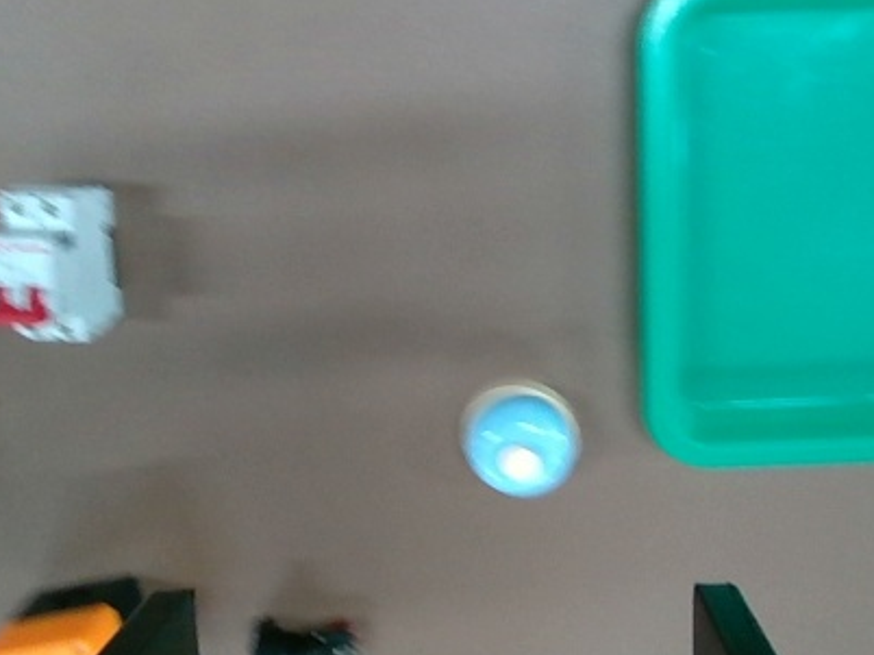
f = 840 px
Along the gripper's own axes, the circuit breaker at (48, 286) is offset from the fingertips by 0.211 meters left, 0.035 meters up and 0.259 meters forward.
